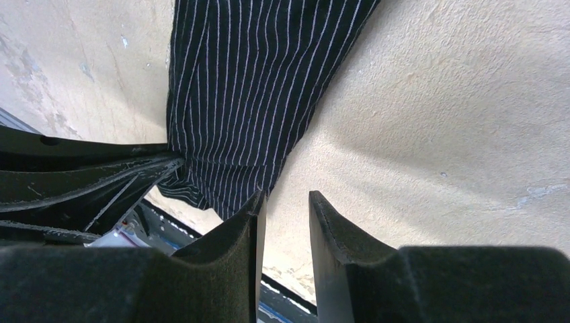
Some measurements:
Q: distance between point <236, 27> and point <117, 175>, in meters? ~0.118 meters
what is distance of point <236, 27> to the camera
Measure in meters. Its depth is about 0.146 meters.
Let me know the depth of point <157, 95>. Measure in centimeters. The depth is 22.7 centimeters.
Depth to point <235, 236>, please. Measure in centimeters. Estimated at 8.7 centimeters.
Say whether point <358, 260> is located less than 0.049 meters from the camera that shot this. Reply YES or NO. NO
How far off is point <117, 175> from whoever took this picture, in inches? About 7.2 inches from the camera.
